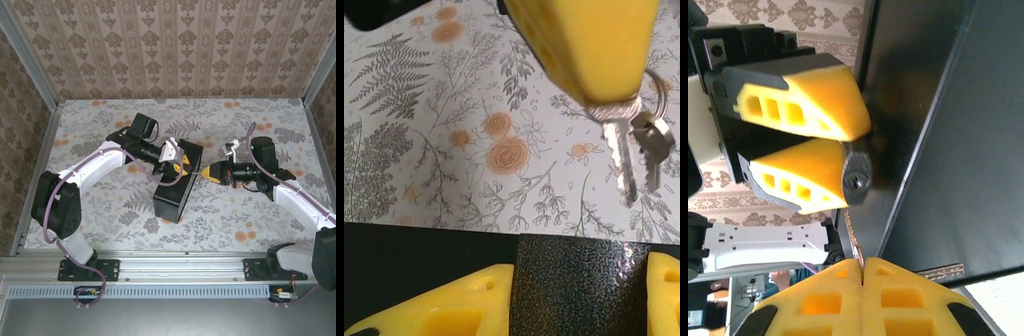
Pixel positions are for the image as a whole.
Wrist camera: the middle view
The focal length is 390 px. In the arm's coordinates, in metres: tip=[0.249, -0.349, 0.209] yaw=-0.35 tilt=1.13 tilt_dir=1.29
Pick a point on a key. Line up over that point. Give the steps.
Key: at (622, 160)
Where the gripper would land: (575, 280)
Error right in the image ≈ 0.015 m
Error up in the image ≈ 0.027 m
Image right, in the arm's axes = (cos(yaw), sin(yaw)) = (cos(-0.35), sin(-0.35)) = (0.939, -0.343)
Image up, in the arm's axes = (-sin(yaw), cos(yaw)) = (0.343, 0.939)
Move = error right · image right + error up · image up = 0.015 · (0.939, -0.343) + 0.027 · (0.343, 0.939) = (0.023, 0.020) m
Target = tip + move = (0.249, -0.349) + (0.023, 0.020) = (0.272, -0.329) m
Length of the move = √(0.023² + 0.020²) = 0.030 m
Lined up before moving (within 0.02 m)? 0.030 ≥ 0.02, so no
